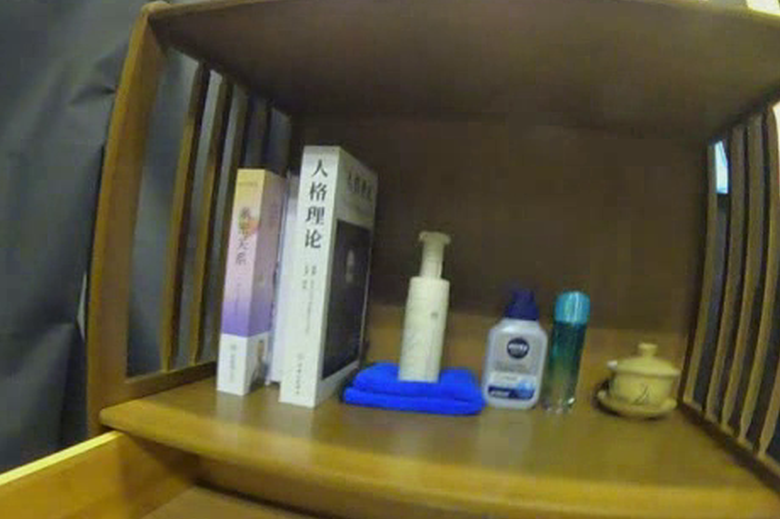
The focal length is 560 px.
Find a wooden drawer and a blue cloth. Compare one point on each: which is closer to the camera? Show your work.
Wooden drawer: pixel (100, 485), depth ~ 40.3 cm
Blue cloth: pixel (448, 396), depth ~ 53.2 cm
Comparison: 40.3 < 53.2
Closer to the camera: wooden drawer
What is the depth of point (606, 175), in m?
0.62
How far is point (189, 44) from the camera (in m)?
0.45
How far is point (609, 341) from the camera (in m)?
0.63
